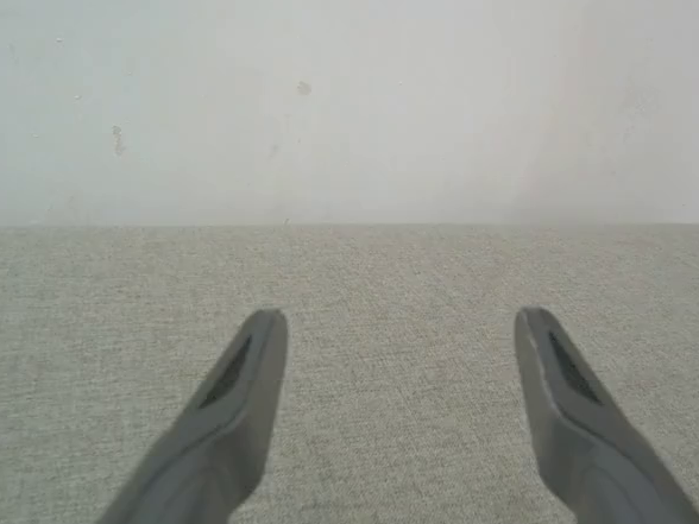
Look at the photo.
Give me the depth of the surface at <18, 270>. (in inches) 10.4
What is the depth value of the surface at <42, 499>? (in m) 0.167
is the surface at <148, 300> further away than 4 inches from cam yes
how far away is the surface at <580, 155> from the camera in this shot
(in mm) 539
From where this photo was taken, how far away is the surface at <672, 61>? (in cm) 50.6
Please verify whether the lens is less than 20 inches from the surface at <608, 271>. yes
